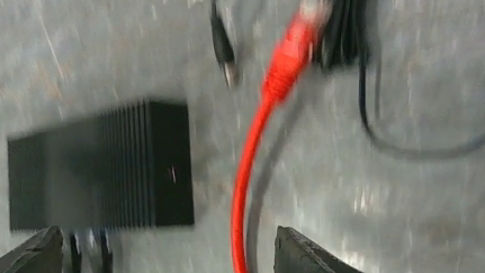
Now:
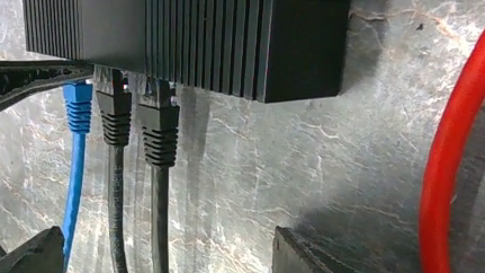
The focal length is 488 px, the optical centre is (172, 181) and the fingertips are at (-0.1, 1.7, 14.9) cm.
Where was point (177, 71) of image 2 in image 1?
[110, 222]
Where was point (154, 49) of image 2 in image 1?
[95, 213]
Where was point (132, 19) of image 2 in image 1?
[82, 200]
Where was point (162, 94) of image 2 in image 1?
[101, 238]
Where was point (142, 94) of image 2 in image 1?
[90, 241]
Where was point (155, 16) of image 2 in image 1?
[96, 196]
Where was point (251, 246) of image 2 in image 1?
out of view
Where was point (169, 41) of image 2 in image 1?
[104, 208]
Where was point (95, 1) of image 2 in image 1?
[59, 194]
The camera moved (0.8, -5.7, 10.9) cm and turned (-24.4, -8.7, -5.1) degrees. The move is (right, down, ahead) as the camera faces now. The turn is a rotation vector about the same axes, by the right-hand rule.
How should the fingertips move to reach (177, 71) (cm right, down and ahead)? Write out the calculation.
In image 1: (110, 222)
Lens distortion: small
Without the rotation = (110, 222) rotated by (24.4, 8.7, 5.1) degrees = (190, 5)
Parallax in y = 5 - 71 = -66 px
Pixels from centre = 5 - 181 = -176 px
Depth = (focal length · move down - pixels from centre · move ahead) / parallax = (488 · (-5.7) - (-176) · 10.9) / (-66) = (-2781.6 - (-1918.4)) / (-66) = -863.2 / (-66) = 13.1 cm
Right of the camera = (x - centre x) · depth / focal length = (177 - 172) · 13.1 / 488 = 0.1 cm
Down from the camera = (y - centre y) · depth / focal length = (71 - 181) · 13.1 / 488 = -3.0 cm
From the fingertips = (right, down, depth) - fingertips = (0.1, -3.0, 13.1) - (-0.1, 1.7, 14.9) = (0.2, -4.7, -1.8) cm
If I closed now, would that point be between the fingertips? no
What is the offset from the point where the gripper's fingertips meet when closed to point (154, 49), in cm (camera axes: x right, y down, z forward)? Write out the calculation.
In image 1: (95, 213)
Lens distortion: small
Without the rotation = (95, 213) rotated by (24.4, 8.7, 5.1) degrees = (175, -6)
Parallax in y = -6 - 49 = -55 px
Pixels from centre = -6 - 181 = -187 px
Depth = (focal length · move down - pixels from centre · move ahead) / parallax = (488 · (-5.7) - (-187) · 10.9) / (-55) = (-2781.6 - (-2038.3)) / (-55) = -743.3 / (-55) = 13.5 cm
Right of the camera = (x - centre x) · depth / focal length = (154 - 172) · 13.5 / 488 = -0.5 cm
Down from the camera = (y - centre y) · depth / focal length = (49 - 181) · 13.5 / 488 = -3.7 cm
From the fingertips = (right, down, depth) - fingertips = (-0.5, -3.7, 13.5) - (-0.1, 1.7, 14.9) = (-0.4, -5.4, -1.4) cm
If I closed now, would that point be between the fingertips? no
